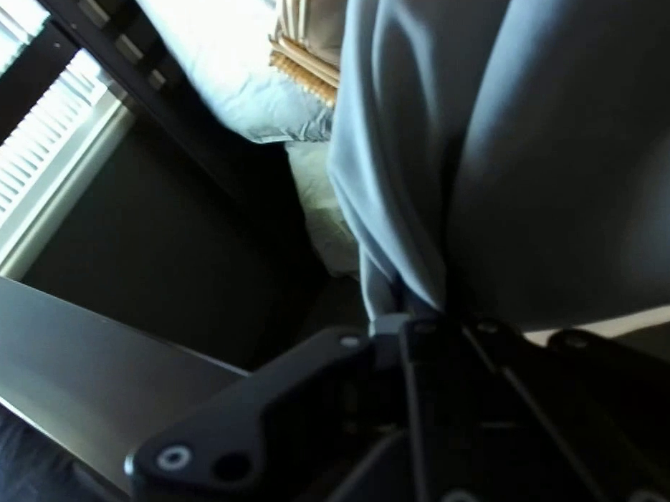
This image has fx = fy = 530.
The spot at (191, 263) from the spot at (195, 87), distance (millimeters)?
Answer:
413 millimeters.
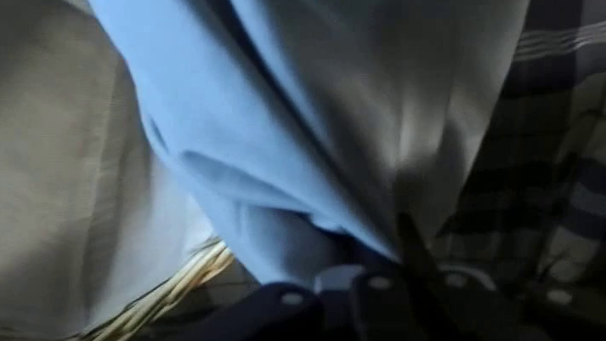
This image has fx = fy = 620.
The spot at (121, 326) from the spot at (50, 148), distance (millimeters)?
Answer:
183 millimeters.
